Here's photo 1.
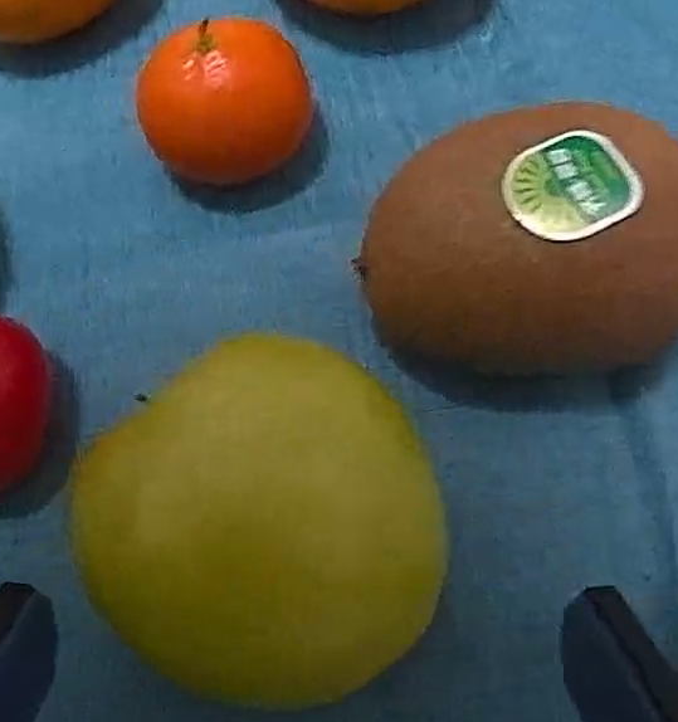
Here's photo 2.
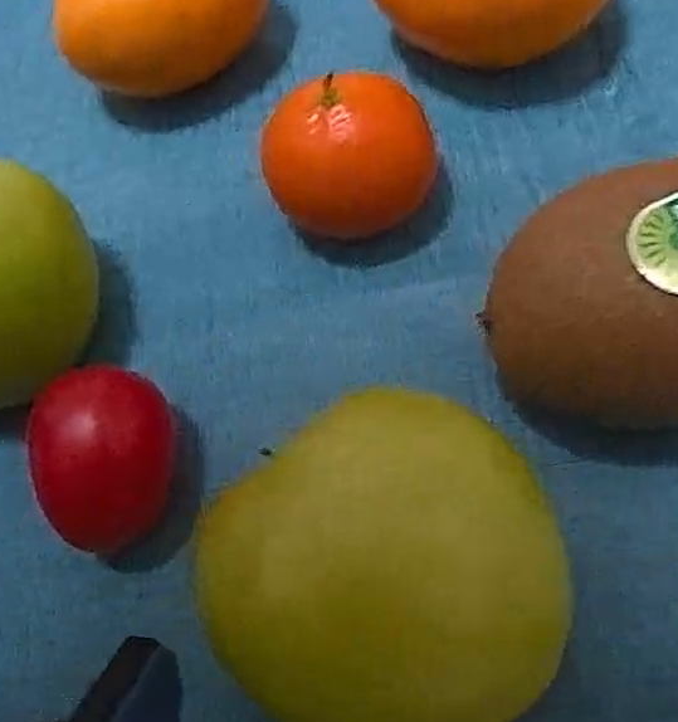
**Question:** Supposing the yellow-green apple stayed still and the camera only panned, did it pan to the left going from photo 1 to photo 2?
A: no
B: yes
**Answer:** B

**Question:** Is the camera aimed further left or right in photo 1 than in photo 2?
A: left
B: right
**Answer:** B

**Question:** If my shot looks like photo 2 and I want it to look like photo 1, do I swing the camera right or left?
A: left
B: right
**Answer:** B

